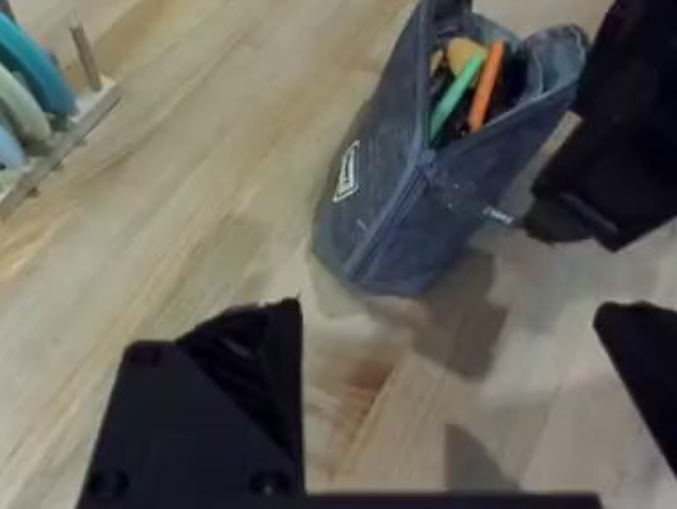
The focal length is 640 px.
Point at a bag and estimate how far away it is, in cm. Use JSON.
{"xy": [443, 155], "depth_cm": 35.2}
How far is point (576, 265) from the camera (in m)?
0.43
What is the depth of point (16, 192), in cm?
41.6
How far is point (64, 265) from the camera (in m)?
0.41
